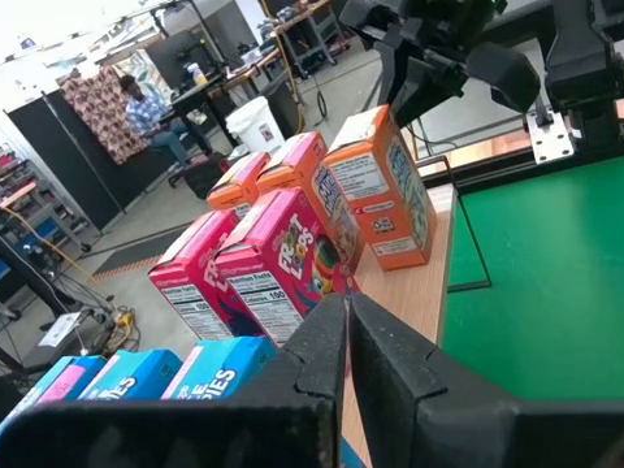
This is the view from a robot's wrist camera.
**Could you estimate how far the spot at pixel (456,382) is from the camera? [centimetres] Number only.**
6.2

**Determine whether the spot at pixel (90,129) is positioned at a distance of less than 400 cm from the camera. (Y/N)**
N

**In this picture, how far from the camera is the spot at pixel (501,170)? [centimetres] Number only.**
68.3

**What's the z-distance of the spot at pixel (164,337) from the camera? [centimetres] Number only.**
255.5

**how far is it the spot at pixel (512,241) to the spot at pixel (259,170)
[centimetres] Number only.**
36.0

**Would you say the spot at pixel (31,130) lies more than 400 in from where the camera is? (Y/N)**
N

